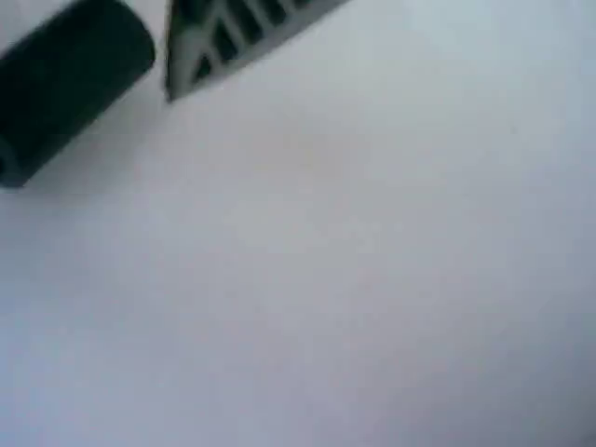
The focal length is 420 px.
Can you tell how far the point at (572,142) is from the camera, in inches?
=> Around 6.0 in.
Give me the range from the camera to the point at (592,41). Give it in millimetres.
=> Around 139 mm.
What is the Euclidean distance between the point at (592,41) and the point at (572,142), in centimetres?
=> Around 3.4 cm.
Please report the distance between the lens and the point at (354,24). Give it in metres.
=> Around 0.154 m.
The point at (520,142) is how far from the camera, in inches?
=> Around 6.1 in.
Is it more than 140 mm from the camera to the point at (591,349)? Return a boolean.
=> True
